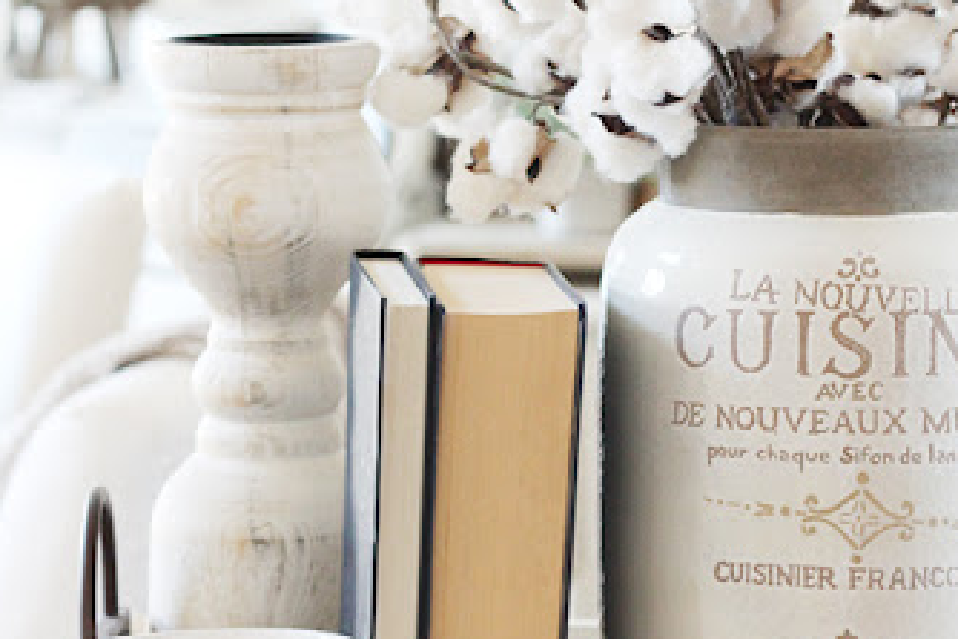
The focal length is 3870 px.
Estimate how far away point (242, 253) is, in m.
1.937
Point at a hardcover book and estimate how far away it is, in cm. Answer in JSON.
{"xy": [460, 520], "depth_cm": 180.5}
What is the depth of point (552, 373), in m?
1.800
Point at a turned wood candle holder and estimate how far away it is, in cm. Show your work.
Pixel: (268, 333)
Edge pixels: (250, 620), (273, 35)
Span in the image = sqrt((273 - 250)**2 + (620 - 35)**2) = 585 px
Physical span ~ 29.5 cm
Depth = focal length * physical span / span in the image = 3870 * 29.5 / 585 = 195.2 cm
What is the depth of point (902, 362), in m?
1.801
